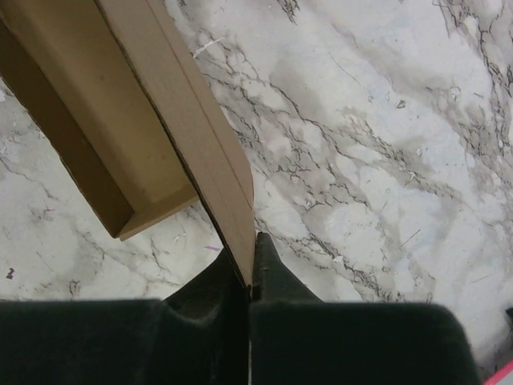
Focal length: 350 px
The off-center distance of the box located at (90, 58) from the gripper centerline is 4.5 inches to the left.
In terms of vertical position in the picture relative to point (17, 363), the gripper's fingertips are further up.
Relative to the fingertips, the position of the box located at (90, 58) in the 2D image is higher.
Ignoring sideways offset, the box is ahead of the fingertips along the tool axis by 5.5 inches.
